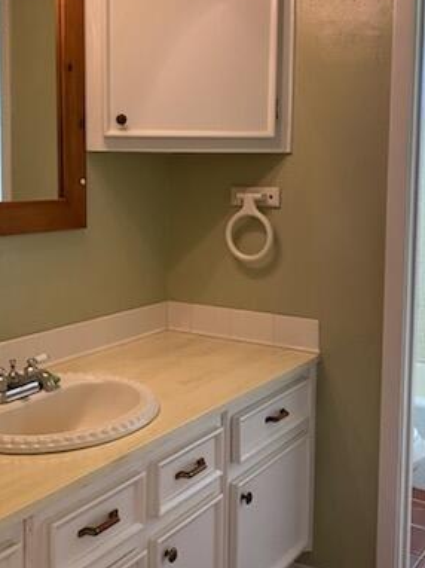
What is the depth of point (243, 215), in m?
2.299
